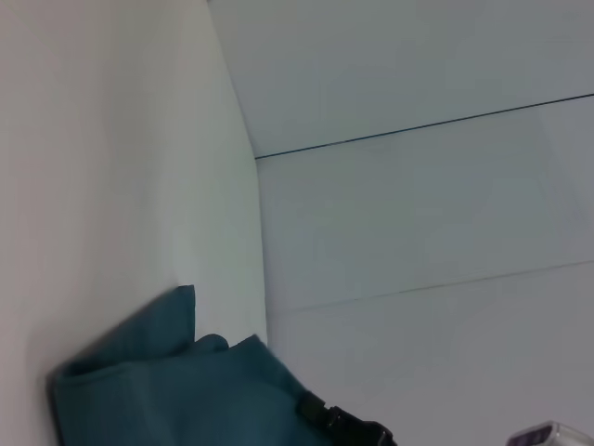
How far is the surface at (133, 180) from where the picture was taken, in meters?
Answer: Approximately 0.439 m.
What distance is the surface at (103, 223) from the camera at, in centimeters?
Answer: Approximately 36.8 cm.
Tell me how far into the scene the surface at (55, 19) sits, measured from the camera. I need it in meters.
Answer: Approximately 0.351 m.
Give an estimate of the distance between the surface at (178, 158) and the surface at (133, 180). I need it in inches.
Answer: Approximately 5.9 in.
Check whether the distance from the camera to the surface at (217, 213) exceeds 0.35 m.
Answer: Yes.
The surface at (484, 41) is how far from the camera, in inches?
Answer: Approximately 40.3 in.
